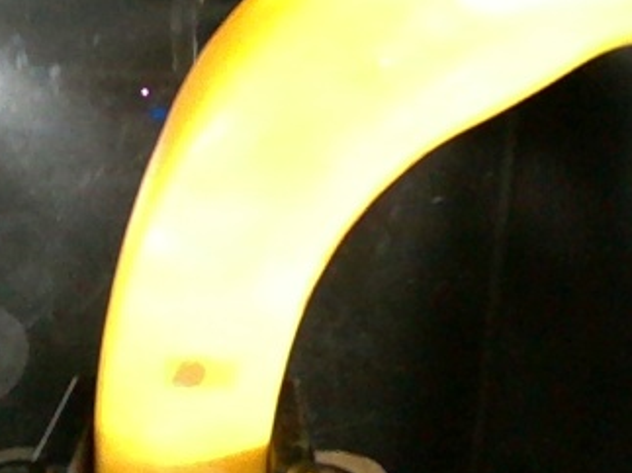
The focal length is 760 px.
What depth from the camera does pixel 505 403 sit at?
236 mm

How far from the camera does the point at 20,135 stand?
20.4cm

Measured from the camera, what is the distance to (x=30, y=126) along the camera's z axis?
204mm

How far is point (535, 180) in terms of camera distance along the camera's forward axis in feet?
0.719

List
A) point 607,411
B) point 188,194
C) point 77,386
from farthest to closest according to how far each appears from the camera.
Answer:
point 607,411 > point 77,386 > point 188,194

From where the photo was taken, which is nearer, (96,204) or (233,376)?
(233,376)

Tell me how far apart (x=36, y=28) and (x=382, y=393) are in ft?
0.484

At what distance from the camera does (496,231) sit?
0.233m

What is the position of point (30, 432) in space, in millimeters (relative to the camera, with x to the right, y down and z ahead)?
(-85, 58, 222)

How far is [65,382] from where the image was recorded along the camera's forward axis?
0.221 meters

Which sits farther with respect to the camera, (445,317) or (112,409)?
(445,317)

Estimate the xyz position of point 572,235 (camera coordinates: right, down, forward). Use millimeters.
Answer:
(66, -1, 206)

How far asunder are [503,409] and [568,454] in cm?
2.7

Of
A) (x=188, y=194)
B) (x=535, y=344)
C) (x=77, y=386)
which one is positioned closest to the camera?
(x=188, y=194)

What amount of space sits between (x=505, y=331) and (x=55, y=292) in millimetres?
132

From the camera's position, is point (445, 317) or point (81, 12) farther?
point (445, 317)

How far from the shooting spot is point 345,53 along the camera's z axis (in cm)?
11.3

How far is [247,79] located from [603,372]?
0.130 m

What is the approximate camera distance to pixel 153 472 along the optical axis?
12.8 centimetres

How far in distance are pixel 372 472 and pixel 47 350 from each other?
11.4cm

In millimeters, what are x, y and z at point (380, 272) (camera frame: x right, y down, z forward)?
(18, 10, 230)

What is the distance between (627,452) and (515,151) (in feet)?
0.276

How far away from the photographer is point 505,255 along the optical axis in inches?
9.18
